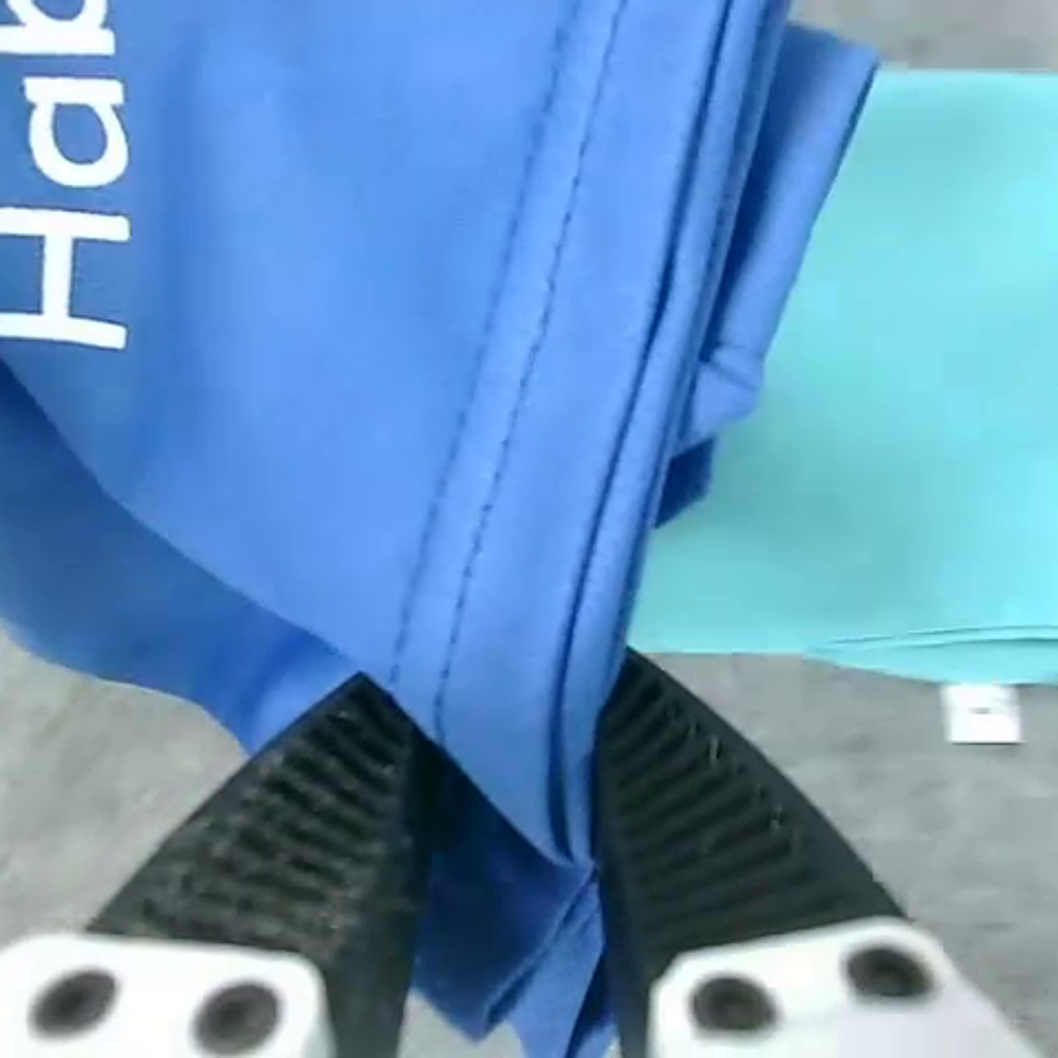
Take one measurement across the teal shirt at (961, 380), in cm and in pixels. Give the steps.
Physical size ≈ 14.3 cm
Opposite edges: (910, 675), (1015, 73)
Size in pixels = √((1015 − 910)² + (675 − 73)²) = 611 px
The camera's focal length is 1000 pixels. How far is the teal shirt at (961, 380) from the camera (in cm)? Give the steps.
Distance from the camera = focal length × physical size ÷ size in pixels = 1000 × 14.3 ÷ 611 = 23.4 cm
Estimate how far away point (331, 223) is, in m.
0.100
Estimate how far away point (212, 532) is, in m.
0.115
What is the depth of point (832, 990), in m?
0.074
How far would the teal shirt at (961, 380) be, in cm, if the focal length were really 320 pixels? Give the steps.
Distance from the camera = focal length × physical size ÷ size in pixels = 320 × 14.3 ÷ 611 = 7.5 cm
